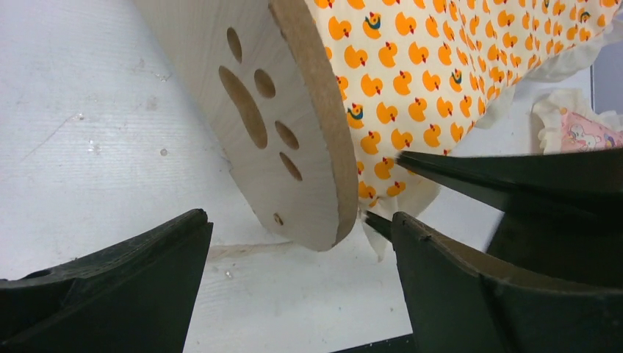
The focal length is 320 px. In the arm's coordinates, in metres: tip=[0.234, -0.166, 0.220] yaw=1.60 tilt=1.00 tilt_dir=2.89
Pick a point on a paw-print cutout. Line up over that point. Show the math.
Paw-print cutout: pixel (250, 121)
Spot straight below the gripper: (228, 206)
Gap right in the image ~ -0.014 m, after correcting for the viewing angle (in raw pixels, the point is right of the landing spot)
Gap up in the image ~ 0.054 m
Image right, in the arm's axes = (cos(yaw), sin(yaw)) = (cos(1.60), sin(1.60)) = (-0.029, 1.000)
Image up, in the arm's axes = (-sin(yaw), cos(yaw)) = (-1.000, -0.029)
Move = gap right * image right + gap up * image up = -0.014 * (-0.029, 1.000) + 0.054 * (-1.000, -0.029) = (-0.054, -0.016) m
Target = tip + move = (0.234, -0.166) + (-0.054, -0.016) = (0.180, -0.182) m
Distance to move = sqrt((-0.054)**2 + (-0.016)**2) = 0.056 m
Lined up to begin with (within 0.02 m)? 0.056 >= 0.02, so no
